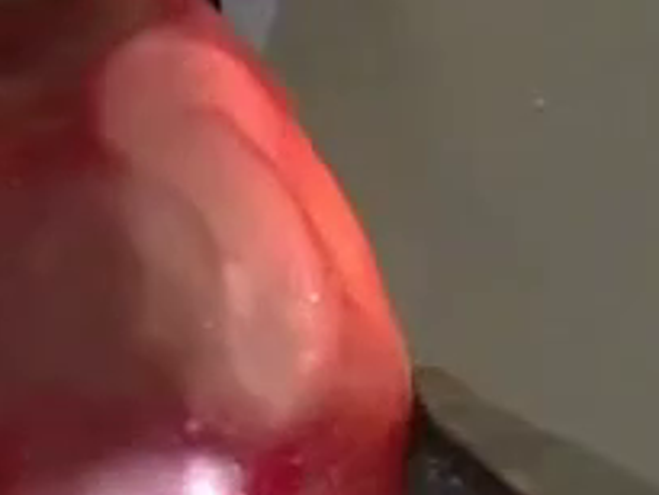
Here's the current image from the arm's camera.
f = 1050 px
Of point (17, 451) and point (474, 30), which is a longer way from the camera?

point (474, 30)

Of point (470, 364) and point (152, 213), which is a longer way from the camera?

point (470, 364)

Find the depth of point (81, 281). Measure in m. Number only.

0.084

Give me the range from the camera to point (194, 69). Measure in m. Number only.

0.098

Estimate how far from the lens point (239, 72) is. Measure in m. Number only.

0.103

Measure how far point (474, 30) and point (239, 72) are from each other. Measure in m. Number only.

0.097

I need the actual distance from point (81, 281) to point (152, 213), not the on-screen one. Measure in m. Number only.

0.008

